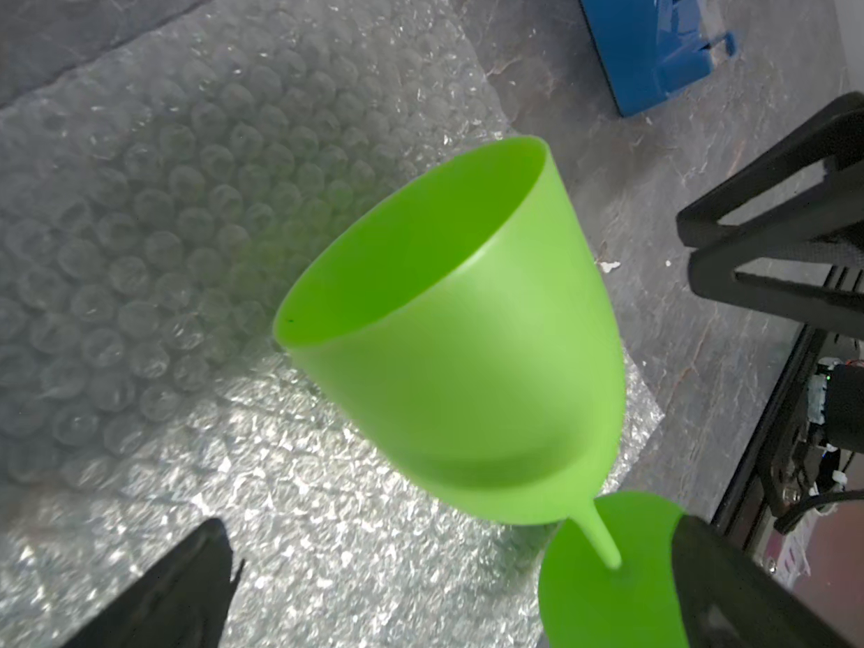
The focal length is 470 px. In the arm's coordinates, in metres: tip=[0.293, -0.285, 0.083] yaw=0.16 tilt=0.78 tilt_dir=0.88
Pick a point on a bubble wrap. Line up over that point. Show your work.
Bubble wrap: at (42, 389)
Spot straight below the gripper: (318, 434)
Offset right in the image ≈ -0.069 m
Offset up in the image ≈ 0.024 m
Image right, in the arm's axes = (cos(yaw), sin(yaw)) = (cos(0.16), sin(0.16)) = (0.987, 0.159)
Image up, in the arm's axes = (-sin(yaw), cos(yaw)) = (-0.159, 0.987)
Move = offset right · image right + offset up · image up = -0.069 · (0.987, 0.159) + 0.024 · (-0.159, 0.987) = (-0.072, 0.013) m
Goal = tip + move = (0.293, -0.285) + (-0.072, 0.013) = (0.221, -0.272) m
Length of the move = √((-0.072)² + 0.013²) = 0.073 m
Lined up to begin with (within 0.02 m)? 0.073 ≥ 0.02, so no
